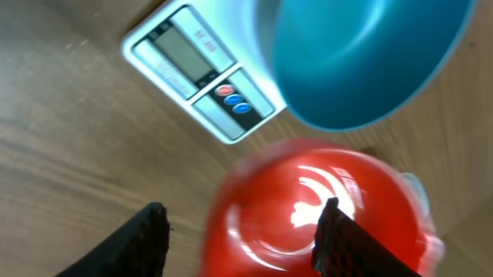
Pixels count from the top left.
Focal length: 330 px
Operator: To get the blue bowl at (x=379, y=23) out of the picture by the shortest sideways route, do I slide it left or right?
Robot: right
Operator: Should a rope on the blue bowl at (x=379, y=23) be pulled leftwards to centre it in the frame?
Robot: yes
